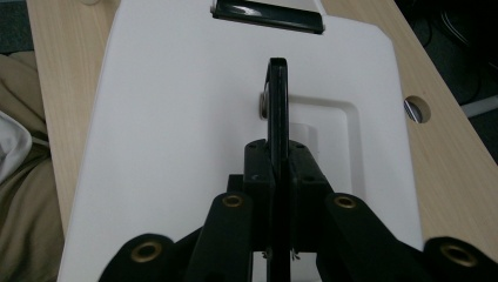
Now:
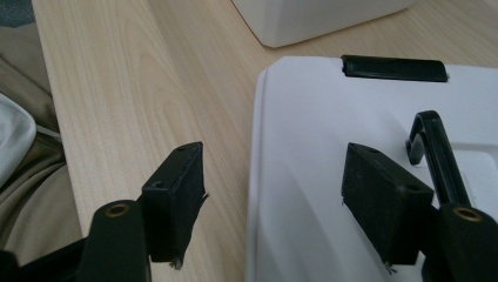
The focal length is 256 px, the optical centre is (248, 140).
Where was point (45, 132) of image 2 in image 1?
[38, 142]
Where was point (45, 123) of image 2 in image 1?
[38, 136]
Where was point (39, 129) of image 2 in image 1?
[34, 140]
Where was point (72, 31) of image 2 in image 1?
[63, 96]
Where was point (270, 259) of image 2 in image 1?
hidden
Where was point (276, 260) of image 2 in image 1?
hidden
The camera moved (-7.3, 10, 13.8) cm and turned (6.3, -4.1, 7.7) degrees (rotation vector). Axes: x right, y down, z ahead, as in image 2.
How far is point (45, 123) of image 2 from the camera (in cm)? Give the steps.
Match in image 1: (38, 136)
Lens distortion: small
With the camera's turn undone = (38, 136) rotated by (-6.3, 4.1, -7.7) degrees = (68, 189)
Parallax in y = 189 - 123 = 66 px
Pixels from centre = 189 - 140 = 49 px
Depth = (focal length × move down - pixels from centre × move ahead) / parallax = (256 × 10 - 49 × 13.8) / 66 = (2560 - 676.2) / 66 = 1883.8 / 66 = 28.5 cm
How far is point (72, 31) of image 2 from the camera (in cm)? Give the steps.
Match in image 1: (63, 96)
Lens distortion: small
With the camera's turn undone = (63, 96) rotated by (-6.3, 4.1, -7.7) degrees = (89, 148)
Parallax in y = 148 - 31 = 117 px
Pixels from centre = 148 - 140 = 8 px
Depth = (focal length × move down - pixels from centre × move ahead) / parallax = (256 × 10 - 8 × 13.8) / 117 = (2560 - 110.4) / 117 = 2449.6 / 117 = 20.9 cm
